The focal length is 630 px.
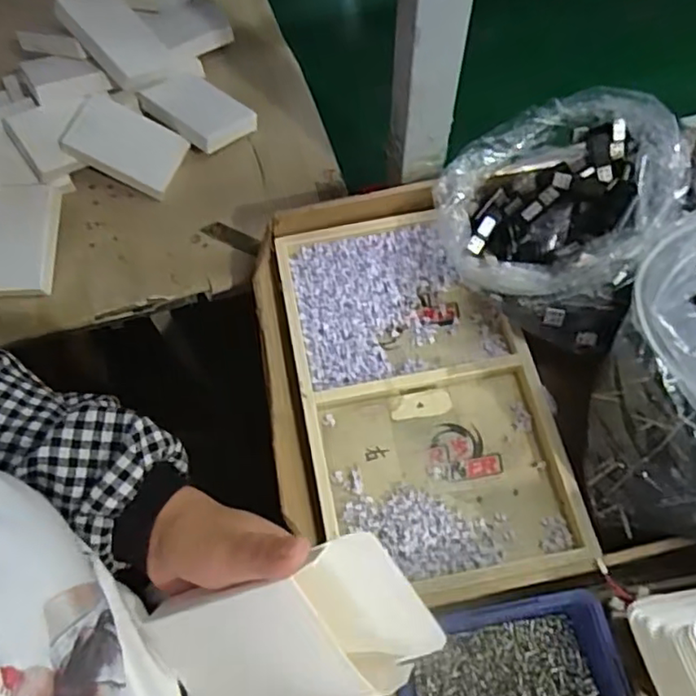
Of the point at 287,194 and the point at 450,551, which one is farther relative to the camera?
the point at 287,194

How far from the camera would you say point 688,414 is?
1.253 feet

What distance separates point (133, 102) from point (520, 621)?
0.625m

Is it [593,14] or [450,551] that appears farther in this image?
[593,14]

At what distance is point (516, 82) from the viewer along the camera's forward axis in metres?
1.039

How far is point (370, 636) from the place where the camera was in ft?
0.986

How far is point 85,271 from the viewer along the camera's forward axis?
632 mm

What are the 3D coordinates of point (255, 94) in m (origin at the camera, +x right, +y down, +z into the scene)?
(-0.109, -0.298, 0.724)

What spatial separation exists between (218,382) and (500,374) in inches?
17.52

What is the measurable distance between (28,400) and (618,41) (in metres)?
0.966

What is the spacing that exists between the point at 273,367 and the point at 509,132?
29.7 centimetres

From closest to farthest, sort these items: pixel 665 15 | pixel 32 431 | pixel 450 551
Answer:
pixel 32 431, pixel 450 551, pixel 665 15

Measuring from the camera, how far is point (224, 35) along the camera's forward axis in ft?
2.315

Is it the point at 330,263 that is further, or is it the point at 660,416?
the point at 330,263

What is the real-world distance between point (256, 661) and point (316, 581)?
0.058 metres

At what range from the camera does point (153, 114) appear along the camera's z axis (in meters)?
0.675

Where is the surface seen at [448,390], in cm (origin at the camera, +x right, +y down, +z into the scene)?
(8.5, 3.6, 54.4)

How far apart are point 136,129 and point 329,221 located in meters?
0.249

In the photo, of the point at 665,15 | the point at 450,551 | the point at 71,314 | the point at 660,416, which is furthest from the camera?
the point at 665,15

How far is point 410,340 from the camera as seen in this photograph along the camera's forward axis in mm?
565

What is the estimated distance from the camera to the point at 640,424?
42.8 cm

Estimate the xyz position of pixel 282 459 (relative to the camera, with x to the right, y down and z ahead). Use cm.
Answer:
(-5.5, 9.2, 52.2)

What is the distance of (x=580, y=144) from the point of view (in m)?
0.570
